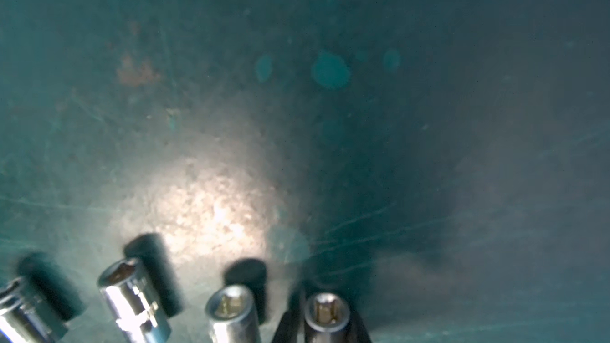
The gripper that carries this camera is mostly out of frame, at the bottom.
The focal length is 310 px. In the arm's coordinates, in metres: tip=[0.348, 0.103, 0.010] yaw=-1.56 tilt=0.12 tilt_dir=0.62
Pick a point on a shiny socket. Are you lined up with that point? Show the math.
Shiny socket: at (232, 312)
Spot straight below the gripper: (309, 342)
Offset right in the image ≈ -0.021 m
Offset up in the image ≈ 0.016 m
Image right, in the arm's axes = (cos(yaw), sin(yaw)) = (cos(-1.56), sin(-1.56)) = (0.011, -1.000)
Image up, in the arm's axes = (-sin(yaw), cos(yaw)) = (1.000, 0.011)
Move = offset right × image right + offset up × image up = -0.021 × (0.011, -1.000) + 0.016 × (1.000, 0.011) = (0.016, 0.021) m
Target = tip + move = (0.348, 0.103) + (0.016, 0.021) = (0.364, 0.124) m
Length of the move = √(0.016² + 0.021²) = 0.026 m
Lined up (within 0.02 m)? 0.026 ≥ 0.02, so no
